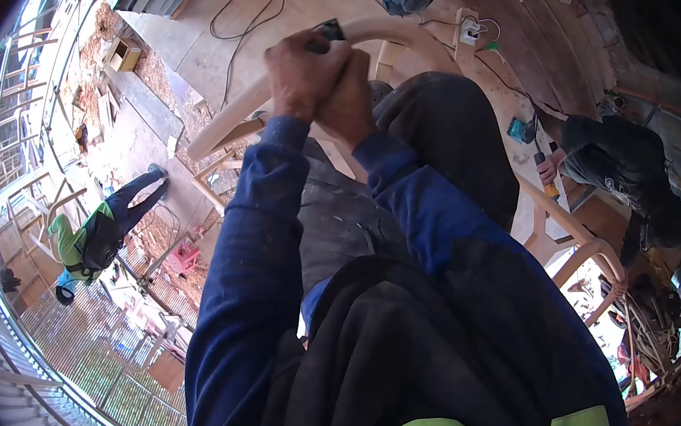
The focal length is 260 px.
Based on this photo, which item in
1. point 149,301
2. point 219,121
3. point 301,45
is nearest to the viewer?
point 301,45

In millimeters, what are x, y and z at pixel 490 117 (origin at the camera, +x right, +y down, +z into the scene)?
(199, -131, 281)

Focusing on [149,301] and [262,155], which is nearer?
[262,155]

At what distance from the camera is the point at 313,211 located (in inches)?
25.18

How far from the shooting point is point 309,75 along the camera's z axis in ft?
0.82

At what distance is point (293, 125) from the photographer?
0.874ft

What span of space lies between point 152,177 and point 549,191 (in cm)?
278.5

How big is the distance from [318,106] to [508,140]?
3.783ft

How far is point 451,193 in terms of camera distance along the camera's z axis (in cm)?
30.2

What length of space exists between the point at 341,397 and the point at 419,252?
0.699 ft

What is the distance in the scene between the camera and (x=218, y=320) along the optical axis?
20.0cm

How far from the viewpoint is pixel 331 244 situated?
543 mm

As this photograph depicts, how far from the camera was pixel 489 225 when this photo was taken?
0.28 meters

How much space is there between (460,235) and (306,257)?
0.37m

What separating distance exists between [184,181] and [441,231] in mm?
2436

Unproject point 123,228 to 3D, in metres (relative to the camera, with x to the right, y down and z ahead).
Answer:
(-1.580, 0.073, 1.363)

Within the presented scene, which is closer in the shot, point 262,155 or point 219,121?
point 262,155

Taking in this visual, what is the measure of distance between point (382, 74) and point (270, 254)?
0.68 metres

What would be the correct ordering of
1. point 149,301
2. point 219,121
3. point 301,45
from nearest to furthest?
point 301,45 → point 219,121 → point 149,301

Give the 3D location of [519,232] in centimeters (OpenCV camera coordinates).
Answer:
(109.8, 9.8, 128.5)

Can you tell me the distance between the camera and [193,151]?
0.46 m

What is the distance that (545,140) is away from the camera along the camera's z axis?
3.256ft
